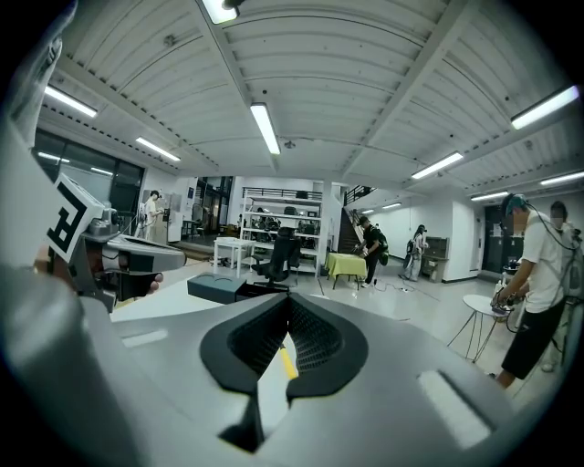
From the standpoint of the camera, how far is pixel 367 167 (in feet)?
10.10

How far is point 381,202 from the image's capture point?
181.06 inches

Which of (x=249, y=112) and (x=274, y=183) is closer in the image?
(x=249, y=112)

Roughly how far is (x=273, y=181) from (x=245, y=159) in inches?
69.68

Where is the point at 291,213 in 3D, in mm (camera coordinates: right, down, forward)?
(38, -384, 3371)

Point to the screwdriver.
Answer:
(289,364)

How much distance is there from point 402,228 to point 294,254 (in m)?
4.59

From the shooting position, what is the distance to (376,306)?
76.08 inches

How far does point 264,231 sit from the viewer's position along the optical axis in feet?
10.70

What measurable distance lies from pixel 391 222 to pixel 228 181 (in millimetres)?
6774

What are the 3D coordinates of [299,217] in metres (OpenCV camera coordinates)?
(0.232, -0.285, 3.264)

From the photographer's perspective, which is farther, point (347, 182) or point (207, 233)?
point (207, 233)

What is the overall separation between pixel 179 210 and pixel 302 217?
4.56 m

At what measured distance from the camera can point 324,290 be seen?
2533mm

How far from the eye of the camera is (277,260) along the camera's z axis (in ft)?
6.59

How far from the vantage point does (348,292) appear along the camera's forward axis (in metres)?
2.48

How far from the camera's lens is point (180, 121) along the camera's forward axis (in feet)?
5.82

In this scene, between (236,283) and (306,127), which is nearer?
(236,283)
